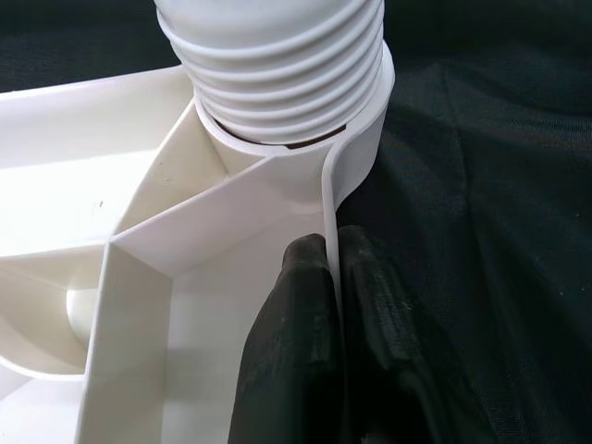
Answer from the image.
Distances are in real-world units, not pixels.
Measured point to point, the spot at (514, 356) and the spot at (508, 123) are 7.7 cm apart.
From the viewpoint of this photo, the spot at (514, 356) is 9.7 cm away.
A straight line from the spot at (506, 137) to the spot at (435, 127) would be 2.3 cm long.
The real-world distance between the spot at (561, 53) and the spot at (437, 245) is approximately 8.8 cm.
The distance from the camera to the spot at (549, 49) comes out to 13.5 cm.
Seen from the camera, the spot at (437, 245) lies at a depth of 11.4 cm.
